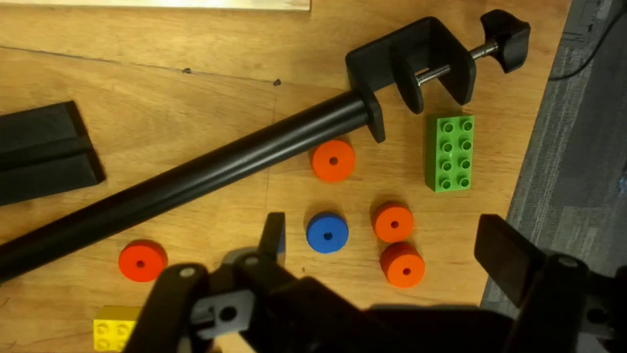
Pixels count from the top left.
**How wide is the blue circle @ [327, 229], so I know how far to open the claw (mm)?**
38 mm.

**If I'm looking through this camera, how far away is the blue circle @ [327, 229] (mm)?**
310 mm.

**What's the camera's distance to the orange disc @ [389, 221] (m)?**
0.316 m.

